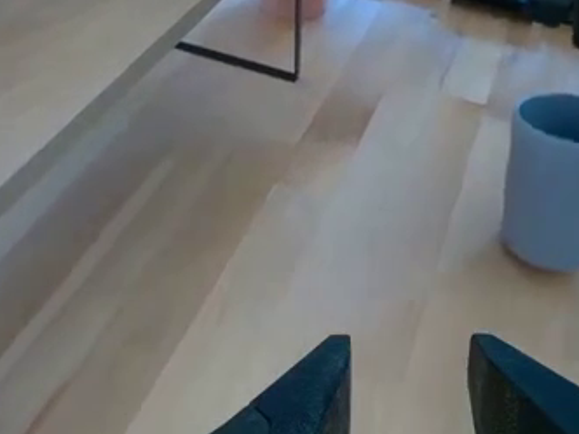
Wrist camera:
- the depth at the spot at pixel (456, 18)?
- 63 cm
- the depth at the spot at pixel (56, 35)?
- 32 cm
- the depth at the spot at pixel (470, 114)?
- 52 cm
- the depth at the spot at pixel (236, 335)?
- 37 cm
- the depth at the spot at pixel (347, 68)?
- 56 cm
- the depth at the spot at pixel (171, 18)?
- 33 cm
